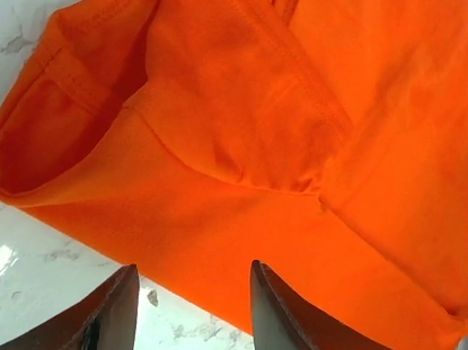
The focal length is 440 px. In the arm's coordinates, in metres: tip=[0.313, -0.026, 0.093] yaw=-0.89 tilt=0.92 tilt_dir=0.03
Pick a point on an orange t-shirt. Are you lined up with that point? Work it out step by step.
Orange t-shirt: pixel (279, 109)
Spot straight below the gripper: (91, 236)
Error right in the image ~ 0.124 m
Error up in the image ~ 0.062 m
Image right, in the arm's axes = (cos(yaw), sin(yaw)) = (cos(-0.89), sin(-0.89)) = (0.629, -0.777)
Image up, in the arm's axes = (-sin(yaw), cos(yaw)) = (0.777, 0.629)
Move = error right * image right + error up * image up = 0.124 * (0.629, -0.777) + 0.062 * (0.777, 0.629) = (0.126, -0.057) m
Goal = tip + move = (0.313, -0.026) + (0.126, -0.057) = (0.439, -0.083) m
Length of the move = sqrt(0.126**2 + (-0.057)**2) = 0.138 m
Lined up (within 0.02 m)? 0.138 >= 0.02, so no
